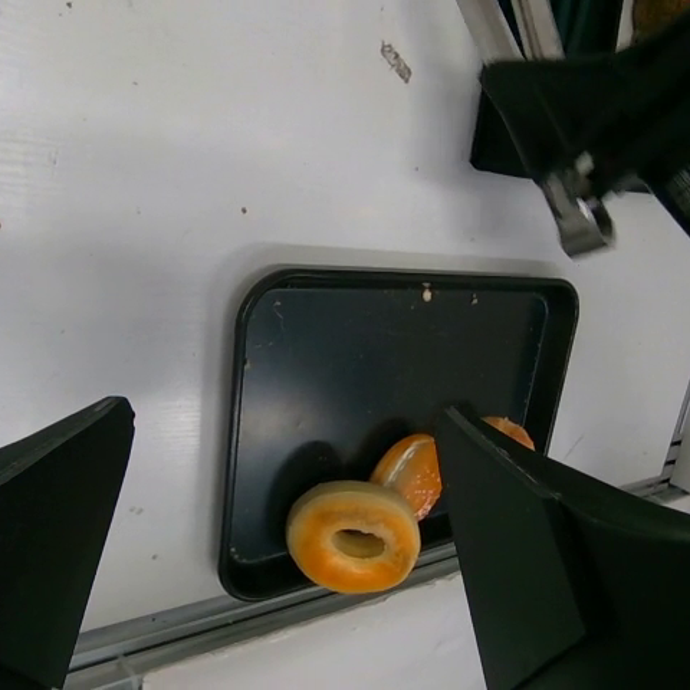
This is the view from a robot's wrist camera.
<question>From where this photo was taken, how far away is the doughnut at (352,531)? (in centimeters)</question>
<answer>41.4 cm, roughly.</answer>
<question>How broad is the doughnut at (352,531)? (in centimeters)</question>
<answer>Looks like 9.4 cm.</answer>
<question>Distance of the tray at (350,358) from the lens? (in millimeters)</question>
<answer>417 mm.</answer>
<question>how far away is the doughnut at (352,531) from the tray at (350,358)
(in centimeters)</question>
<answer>Around 12.7 cm, point to point.</answer>
